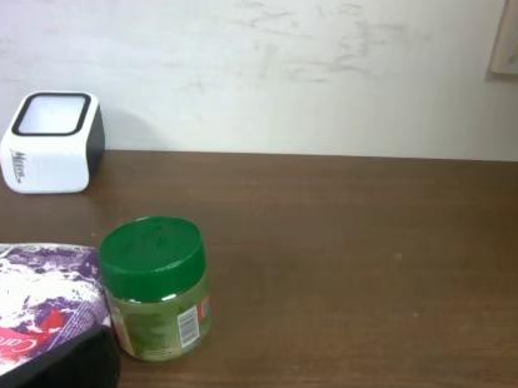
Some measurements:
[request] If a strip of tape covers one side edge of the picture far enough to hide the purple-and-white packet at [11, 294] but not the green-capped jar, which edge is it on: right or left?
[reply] left
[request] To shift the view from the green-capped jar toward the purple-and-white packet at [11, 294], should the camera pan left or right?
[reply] left
